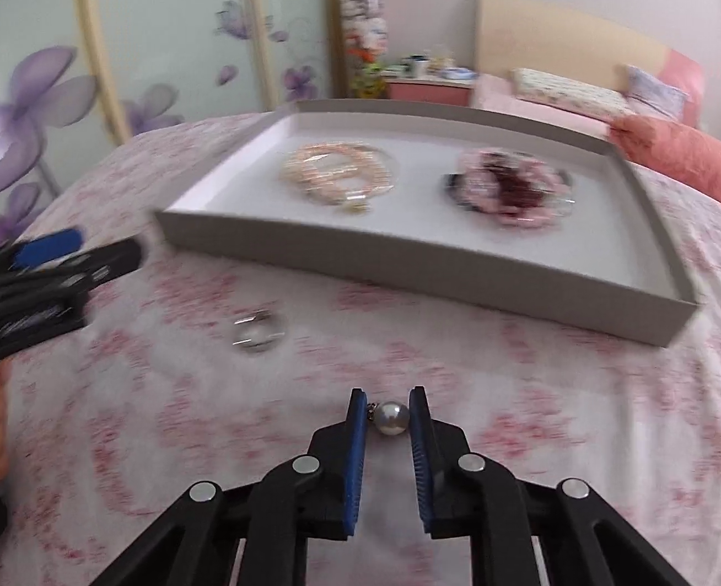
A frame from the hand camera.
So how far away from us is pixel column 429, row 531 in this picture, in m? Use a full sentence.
Pixel column 429, row 531 lies at roughly 0.059m from the camera.
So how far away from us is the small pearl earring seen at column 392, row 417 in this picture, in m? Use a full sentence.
The small pearl earring seen at column 392, row 417 lies at roughly 0.115m from the camera.
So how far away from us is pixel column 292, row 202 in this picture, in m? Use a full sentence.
Pixel column 292, row 202 lies at roughly 0.231m from the camera.
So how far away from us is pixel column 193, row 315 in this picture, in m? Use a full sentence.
Pixel column 193, row 315 lies at roughly 0.170m from the camera.
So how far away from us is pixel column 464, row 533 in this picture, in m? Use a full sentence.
Pixel column 464, row 533 lies at roughly 0.058m from the camera.
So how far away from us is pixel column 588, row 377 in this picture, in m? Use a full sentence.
Pixel column 588, row 377 lies at roughly 0.122m from the camera.
